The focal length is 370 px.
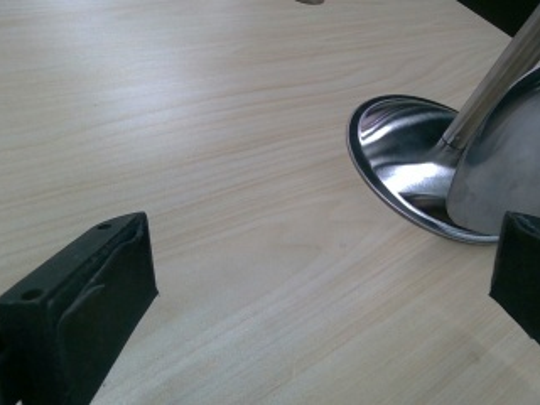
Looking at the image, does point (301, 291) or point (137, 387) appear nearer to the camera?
point (137, 387)

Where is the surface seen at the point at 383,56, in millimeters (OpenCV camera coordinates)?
(112, -144, 354)

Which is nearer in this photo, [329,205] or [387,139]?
[329,205]

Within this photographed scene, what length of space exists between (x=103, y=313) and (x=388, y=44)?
385 mm

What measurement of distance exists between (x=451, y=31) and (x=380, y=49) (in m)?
0.139

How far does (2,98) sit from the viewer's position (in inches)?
8.85

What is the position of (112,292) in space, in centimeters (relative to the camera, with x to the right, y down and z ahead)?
(-3.1, 1.8, 7.4)

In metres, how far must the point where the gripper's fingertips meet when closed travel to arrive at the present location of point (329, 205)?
0.111

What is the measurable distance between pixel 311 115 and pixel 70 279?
0.232 metres

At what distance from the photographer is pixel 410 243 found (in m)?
0.215

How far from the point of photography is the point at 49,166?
20.1cm

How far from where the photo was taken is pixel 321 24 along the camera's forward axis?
369 mm

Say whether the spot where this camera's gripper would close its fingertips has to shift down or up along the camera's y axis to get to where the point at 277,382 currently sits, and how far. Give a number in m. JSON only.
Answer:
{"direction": "down", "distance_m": 0.069}

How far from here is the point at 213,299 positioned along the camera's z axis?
0.172 meters

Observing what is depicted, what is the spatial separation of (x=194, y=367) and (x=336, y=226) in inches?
4.19

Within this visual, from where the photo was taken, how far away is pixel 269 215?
208mm

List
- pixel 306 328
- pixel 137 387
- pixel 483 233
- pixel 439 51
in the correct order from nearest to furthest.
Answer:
pixel 137 387 < pixel 306 328 < pixel 483 233 < pixel 439 51

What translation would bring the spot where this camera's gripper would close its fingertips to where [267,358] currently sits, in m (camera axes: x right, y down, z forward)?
(-0.016, 0.061, 0.047)

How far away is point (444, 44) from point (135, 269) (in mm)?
438

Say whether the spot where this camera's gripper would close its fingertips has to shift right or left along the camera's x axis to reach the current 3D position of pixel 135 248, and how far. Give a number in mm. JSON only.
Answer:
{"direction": "left", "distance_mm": 44}

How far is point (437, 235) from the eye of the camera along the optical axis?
0.730 feet

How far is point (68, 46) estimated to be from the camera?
0.268m

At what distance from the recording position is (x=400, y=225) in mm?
222

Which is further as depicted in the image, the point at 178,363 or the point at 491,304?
the point at 491,304

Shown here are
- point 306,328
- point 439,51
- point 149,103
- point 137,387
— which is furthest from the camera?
point 439,51

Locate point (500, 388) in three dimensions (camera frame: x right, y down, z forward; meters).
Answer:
(0.111, 0.090, 0.170)

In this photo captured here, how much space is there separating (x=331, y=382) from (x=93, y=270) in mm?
126
